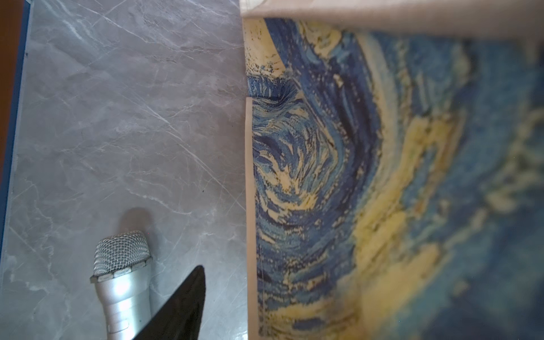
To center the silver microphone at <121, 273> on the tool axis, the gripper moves 13 centimeters left and 7 centimeters down.
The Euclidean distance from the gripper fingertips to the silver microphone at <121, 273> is 16 centimeters.
